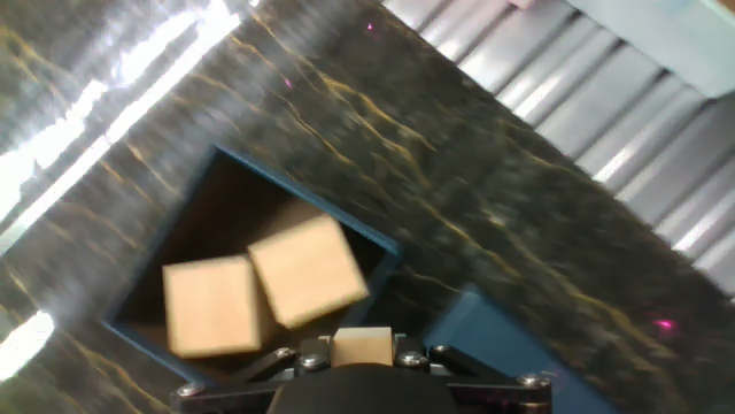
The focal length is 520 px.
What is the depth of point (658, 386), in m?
0.359
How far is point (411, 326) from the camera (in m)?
0.360
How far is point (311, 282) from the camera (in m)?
0.302
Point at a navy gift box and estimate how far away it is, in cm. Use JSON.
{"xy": [238, 193], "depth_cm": 36.2}
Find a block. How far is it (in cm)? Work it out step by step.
Pixel: (307, 269)
Edges: (265, 289), (351, 252)
Apparent span = √((351 − 265)² + (289 − 252)²) = 94 px
Actual span ≈ 5.4 cm
Depth = focal length × actual span / apparent span = 520 × 5.4 / 94 = 29.9 cm
